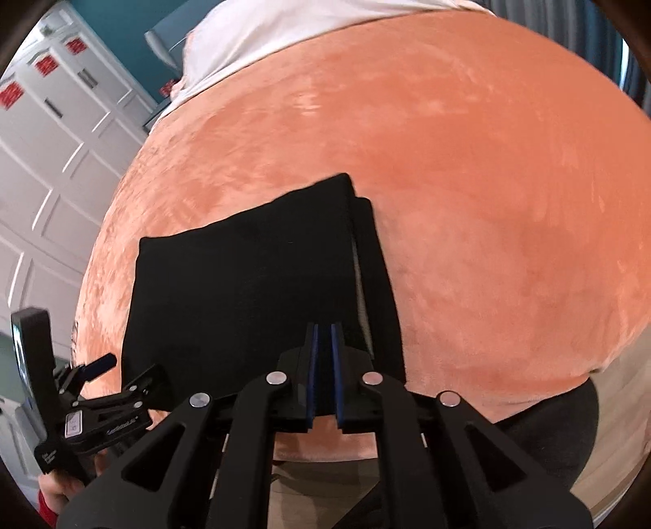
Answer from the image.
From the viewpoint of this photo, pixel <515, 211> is 6.9 inches away.
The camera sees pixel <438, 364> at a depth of 6.1 inches.
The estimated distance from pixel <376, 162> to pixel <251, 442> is 10.8 inches.
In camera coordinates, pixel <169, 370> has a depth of 7.9 inches.
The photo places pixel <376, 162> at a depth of 10.2 inches.
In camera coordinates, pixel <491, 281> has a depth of 6.4 inches.
